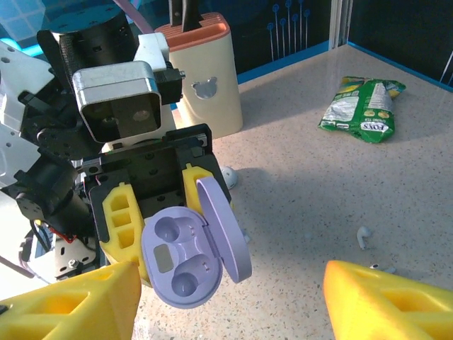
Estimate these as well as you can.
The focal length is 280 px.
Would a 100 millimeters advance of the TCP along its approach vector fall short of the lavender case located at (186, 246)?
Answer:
No.
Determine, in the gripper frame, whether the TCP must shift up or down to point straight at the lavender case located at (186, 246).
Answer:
Down.
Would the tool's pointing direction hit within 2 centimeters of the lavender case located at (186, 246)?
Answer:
No.
